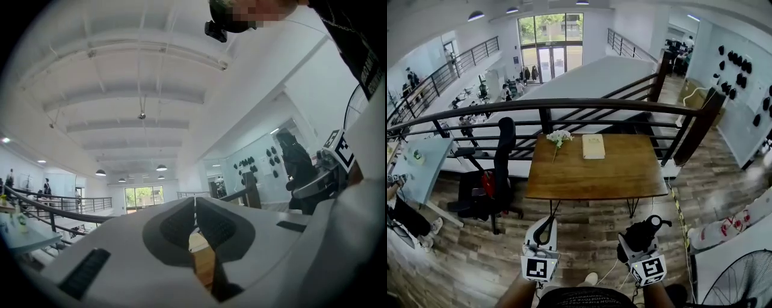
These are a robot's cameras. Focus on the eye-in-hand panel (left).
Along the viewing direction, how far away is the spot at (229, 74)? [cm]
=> The spot at (229, 74) sits about 147.0 cm away.
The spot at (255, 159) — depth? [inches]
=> Around 115.2 in.
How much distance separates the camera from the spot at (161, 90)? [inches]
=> I'd estimate 78.1 in.
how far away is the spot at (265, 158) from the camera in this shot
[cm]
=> Close to 257.8 cm.
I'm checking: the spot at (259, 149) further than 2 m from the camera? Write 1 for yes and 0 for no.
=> 1
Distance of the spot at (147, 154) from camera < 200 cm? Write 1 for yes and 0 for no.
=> 0
